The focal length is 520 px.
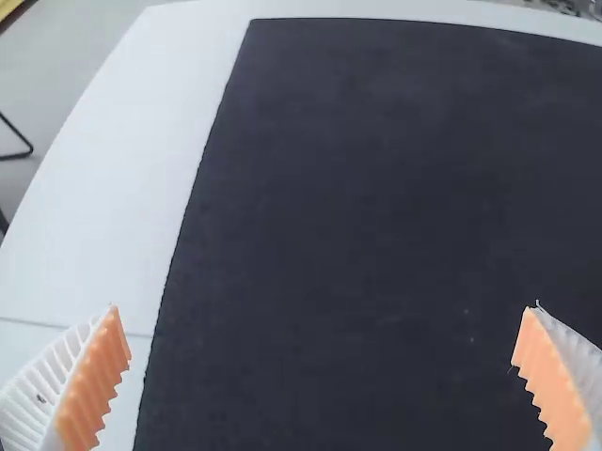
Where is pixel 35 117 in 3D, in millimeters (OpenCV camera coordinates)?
(-1454, -589, 2161)

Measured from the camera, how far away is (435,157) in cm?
61.2

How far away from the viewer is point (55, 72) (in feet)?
7.976

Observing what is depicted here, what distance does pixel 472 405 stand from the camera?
40.8cm

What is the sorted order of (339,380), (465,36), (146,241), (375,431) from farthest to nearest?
(465,36)
(146,241)
(339,380)
(375,431)

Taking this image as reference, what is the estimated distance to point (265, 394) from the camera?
421mm

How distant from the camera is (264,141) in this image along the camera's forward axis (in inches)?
25.09

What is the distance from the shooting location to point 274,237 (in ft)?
1.751

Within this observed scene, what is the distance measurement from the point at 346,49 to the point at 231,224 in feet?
1.319

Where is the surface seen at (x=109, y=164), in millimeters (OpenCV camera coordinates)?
(-290, -95, 642)

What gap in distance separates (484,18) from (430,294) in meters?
0.676

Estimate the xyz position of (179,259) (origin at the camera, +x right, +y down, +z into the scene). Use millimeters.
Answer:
(-149, 25, 517)

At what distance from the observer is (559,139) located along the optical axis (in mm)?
643

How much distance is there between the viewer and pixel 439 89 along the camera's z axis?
2.339ft

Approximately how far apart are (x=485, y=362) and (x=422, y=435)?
0.092 m

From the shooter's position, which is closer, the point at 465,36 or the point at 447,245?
the point at 447,245

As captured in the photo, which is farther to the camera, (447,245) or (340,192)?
(340,192)

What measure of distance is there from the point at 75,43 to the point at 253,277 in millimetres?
2858

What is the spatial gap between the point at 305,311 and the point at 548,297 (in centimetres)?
24.3

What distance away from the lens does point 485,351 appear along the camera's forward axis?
44.1 centimetres

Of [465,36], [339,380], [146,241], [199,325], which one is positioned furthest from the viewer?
[465,36]

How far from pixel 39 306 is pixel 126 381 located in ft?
0.513

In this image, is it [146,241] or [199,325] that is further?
[146,241]
